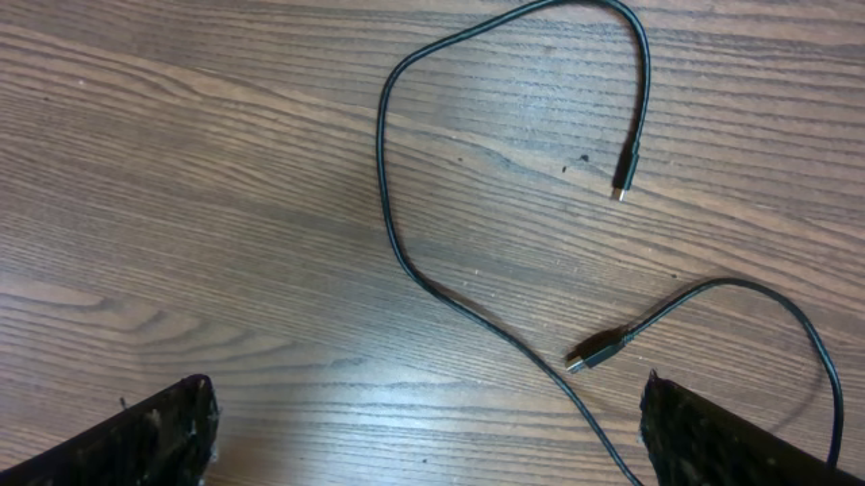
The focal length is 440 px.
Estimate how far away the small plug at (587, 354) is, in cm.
29.1
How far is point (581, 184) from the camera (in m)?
0.276
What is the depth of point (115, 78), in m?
0.270
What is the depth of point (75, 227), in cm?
29.3
